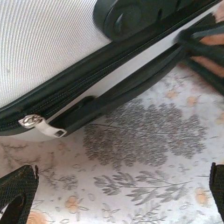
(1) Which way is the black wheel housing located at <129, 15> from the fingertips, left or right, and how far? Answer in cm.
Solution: 0.3 centimetres right
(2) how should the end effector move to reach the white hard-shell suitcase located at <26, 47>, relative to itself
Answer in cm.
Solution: 4.8 centimetres left, 6.1 centimetres up, 2.2 centimetres forward
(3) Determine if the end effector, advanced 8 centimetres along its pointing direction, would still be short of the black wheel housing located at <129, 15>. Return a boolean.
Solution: False
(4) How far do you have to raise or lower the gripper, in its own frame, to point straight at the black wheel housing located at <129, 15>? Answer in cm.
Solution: 7.5 centimetres up
